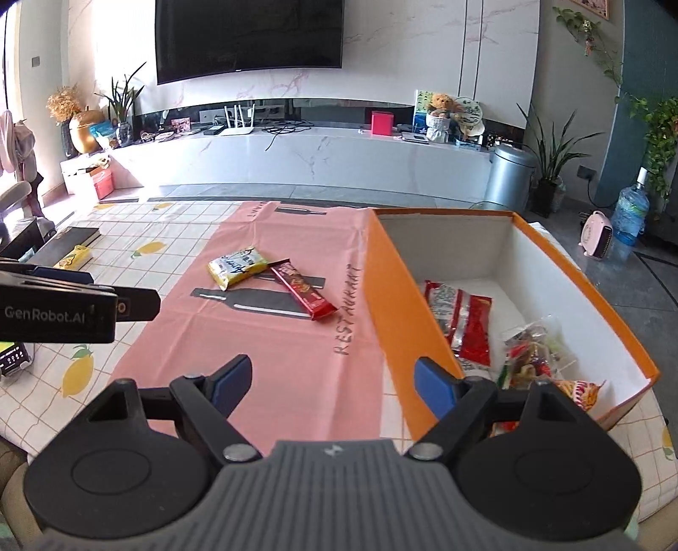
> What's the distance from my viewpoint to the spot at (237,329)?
around 35.4 centimeters
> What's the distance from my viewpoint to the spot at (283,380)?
around 30.3 centimeters
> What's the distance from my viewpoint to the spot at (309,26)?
around 129.0 centimeters
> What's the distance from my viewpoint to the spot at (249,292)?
around 40.5 centimeters
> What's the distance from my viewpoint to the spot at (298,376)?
around 30.8 centimeters
